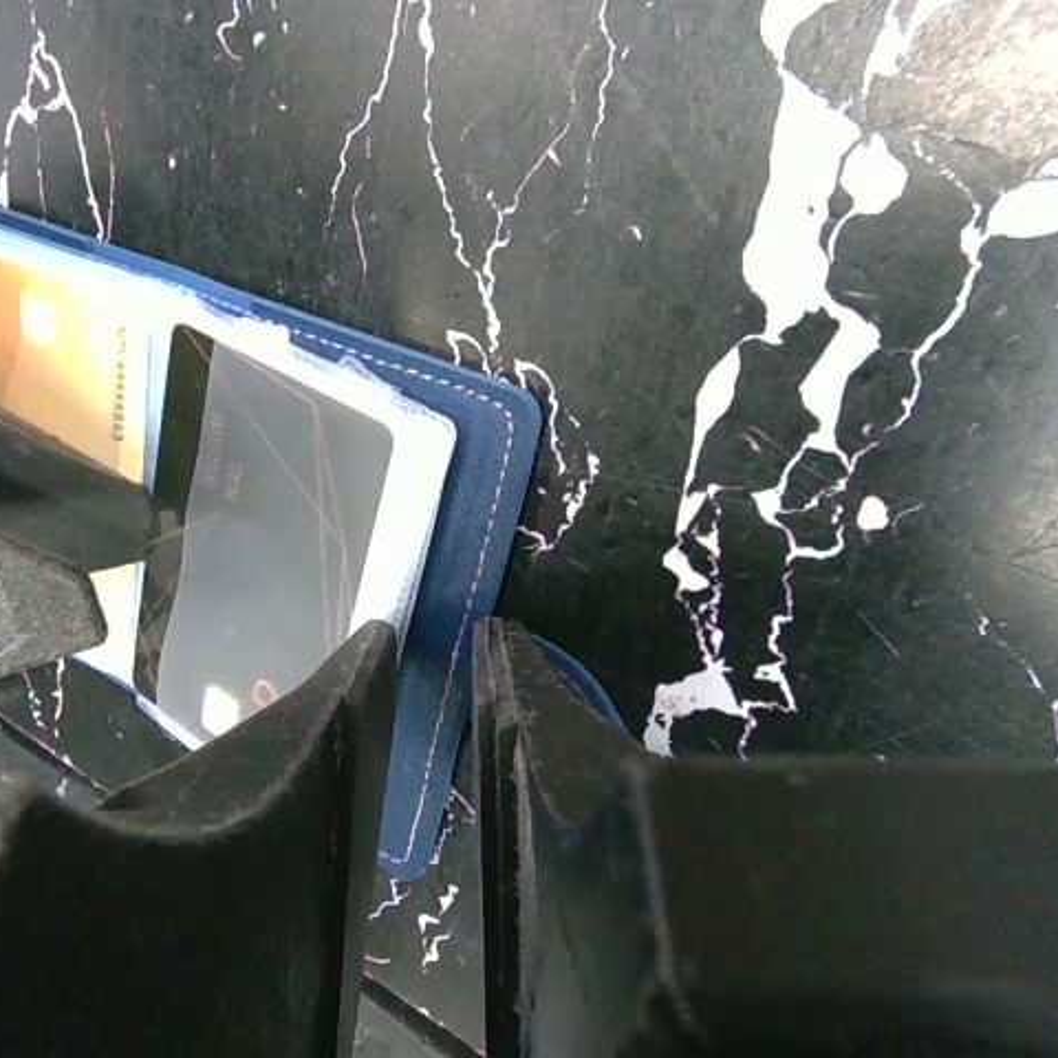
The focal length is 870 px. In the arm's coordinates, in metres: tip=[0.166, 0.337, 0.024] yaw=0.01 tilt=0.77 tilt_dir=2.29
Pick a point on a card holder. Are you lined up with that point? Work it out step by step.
Card holder: at (472, 474)
Going straight down, the gripper lands at: (443, 628)
Error right in the image ≈ 0.005 m
Error up in the image ≈ 0.028 m
Image right, in the arm's axes = (cos(yaw), sin(yaw)) = (cos(0.01), sin(0.01)) = (1.000, 0.010)
Image up, in the arm's axes = (-sin(yaw), cos(yaw)) = (-0.010, 1.000)
Move = error right × image right + error up × image up = 0.005 × (1.000, 0.010) + 0.028 × (-0.010, 1.000) = (0.005, 0.028) m
Goal = tip + move = (0.166, 0.337) + (0.005, 0.028) = (0.171, 0.365) m
Length of the move = √(0.005² + 0.028²) = 0.028 m
Lined up (within 0.02 m)? 0.028 ≥ 0.02, so no
